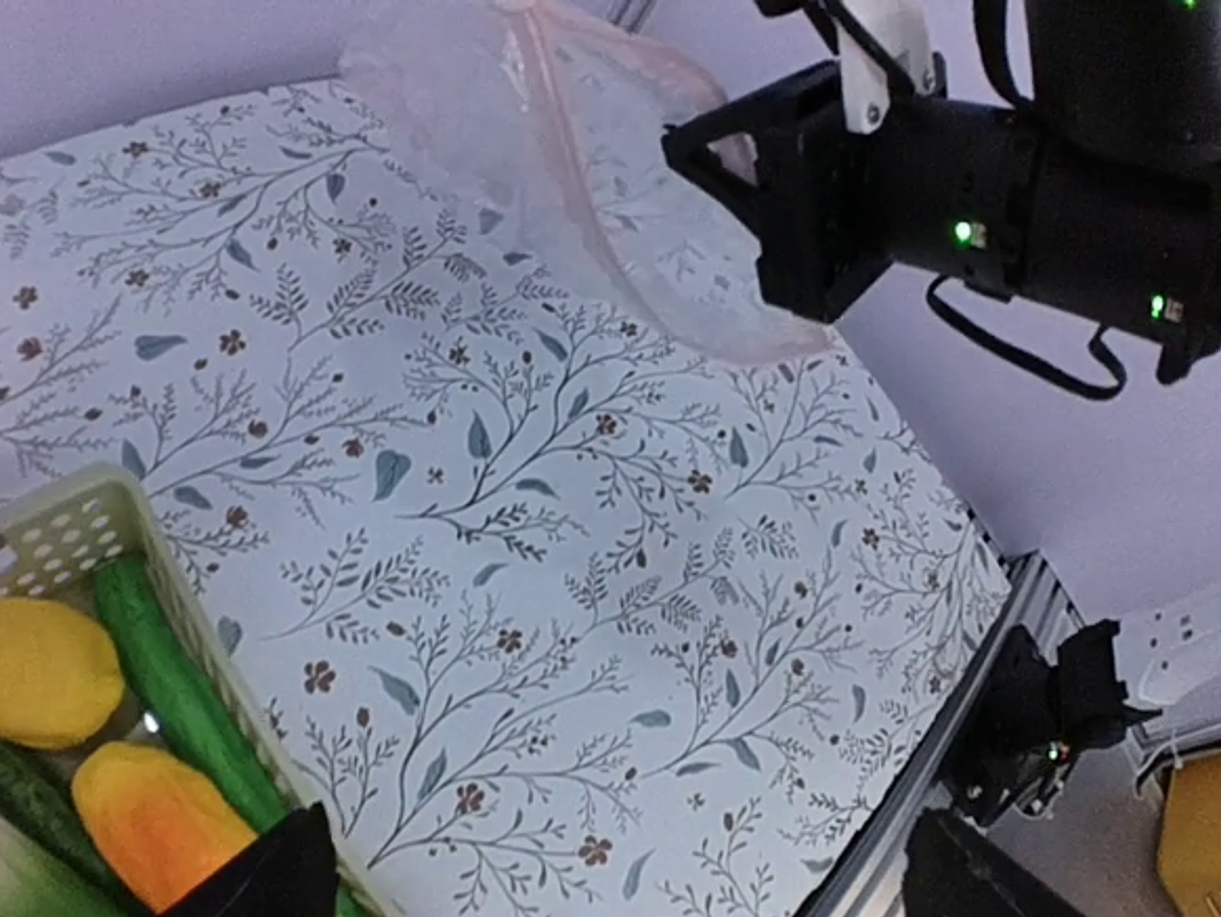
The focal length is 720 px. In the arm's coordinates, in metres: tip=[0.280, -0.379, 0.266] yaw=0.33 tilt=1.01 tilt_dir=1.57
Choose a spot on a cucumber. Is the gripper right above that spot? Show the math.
Cucumber: pixel (198, 729)
Spot straight below the gripper: (368, 834)
Error right in the picture ≈ -0.083 m
Error up in the picture ≈ 0.035 m
Picture right, in the arm's axes = (cos(yaw), sin(yaw)) = (cos(0.33), sin(0.33)) = (0.946, 0.324)
Picture up, in the arm's axes = (-sin(yaw), cos(yaw)) = (-0.324, 0.946)
Move = error right × picture right + error up × picture up = -0.083 × (0.946, 0.324) + 0.035 × (-0.324, 0.946) = (-0.090, 0.006) m
Goal = tip + move = (0.280, -0.379) + (-0.090, 0.006) = (0.190, -0.373) m
Distance to move = √((-0.090)² + 0.006²) = 0.090 m
Lined up (within 0.02 m)? 0.090 ≥ 0.02, so no
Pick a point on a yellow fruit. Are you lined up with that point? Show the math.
Yellow fruit: pixel (40, 683)
Spot straight below the gripper: (368, 834)
Error right in the picture ≈ -0.150 m
Error up in the picture ≈ 0.035 m
Picture right, in the arm's axes = (cos(yaw), sin(yaw)) = (cos(0.33), sin(0.33)) = (0.946, 0.324)
Picture up, in the arm's axes = (-sin(yaw), cos(yaw)) = (-0.324, 0.946)
Move = error right × picture right + error up × picture up = -0.150 × (0.946, 0.324) + 0.035 × (-0.324, 0.946) = (-0.153, -0.015) m
Goal = tip + move = (0.280, -0.379) + (-0.153, -0.015) = (0.127, -0.394) m
Distance to move = √((-0.153)² + (-0.015)²) = 0.154 m
Lined up (within 0.02 m)? 0.154 ≥ 0.02, so no
